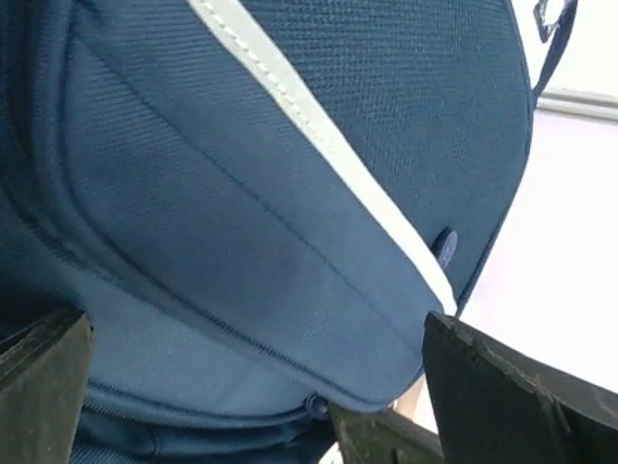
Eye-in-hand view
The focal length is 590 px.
| farther one between point 319,269 and point 508,381 | Point 319,269. |
| proximity winner point 207,234 vs point 602,366 | Point 207,234. |
| further back: point 580,152 or point 376,223 | Point 580,152. |
| depth of point 130,400 | 6.4 inches. |
| point 207,234 to point 319,269 dist | 1.7 inches. |
